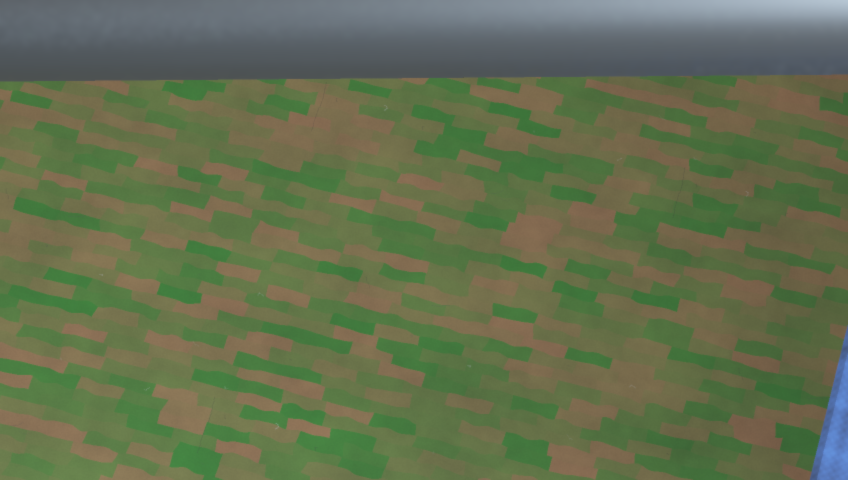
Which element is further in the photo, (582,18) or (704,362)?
(704,362)

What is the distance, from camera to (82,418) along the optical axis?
1.978 meters

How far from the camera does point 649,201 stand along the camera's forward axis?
2.056m

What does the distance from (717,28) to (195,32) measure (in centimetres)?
11.4

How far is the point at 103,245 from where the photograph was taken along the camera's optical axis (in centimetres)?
204.0

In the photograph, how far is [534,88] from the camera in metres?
2.100

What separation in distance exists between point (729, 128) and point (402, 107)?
0.215 m

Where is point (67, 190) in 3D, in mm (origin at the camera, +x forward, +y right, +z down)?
(2061, -231, -32)

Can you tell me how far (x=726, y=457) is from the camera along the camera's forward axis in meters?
1.963

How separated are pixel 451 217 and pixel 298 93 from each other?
13.8 centimetres

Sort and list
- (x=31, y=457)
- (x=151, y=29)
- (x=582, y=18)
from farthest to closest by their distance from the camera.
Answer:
1. (x=31, y=457)
2. (x=151, y=29)
3. (x=582, y=18)

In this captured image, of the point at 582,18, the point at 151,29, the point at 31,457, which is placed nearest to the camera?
the point at 582,18

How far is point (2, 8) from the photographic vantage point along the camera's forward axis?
673mm

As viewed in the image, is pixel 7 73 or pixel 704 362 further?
pixel 704 362

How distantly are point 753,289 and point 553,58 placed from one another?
140.8 centimetres

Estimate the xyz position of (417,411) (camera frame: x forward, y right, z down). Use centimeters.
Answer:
(198.0, -0.4, 10.7)

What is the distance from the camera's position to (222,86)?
210.1cm

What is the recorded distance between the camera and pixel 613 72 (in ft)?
2.072

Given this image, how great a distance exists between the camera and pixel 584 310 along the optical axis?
2016 mm

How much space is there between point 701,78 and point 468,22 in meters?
1.486

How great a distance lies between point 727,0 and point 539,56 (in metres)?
0.044

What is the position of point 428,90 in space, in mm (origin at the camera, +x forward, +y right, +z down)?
(2099, 3, -99)
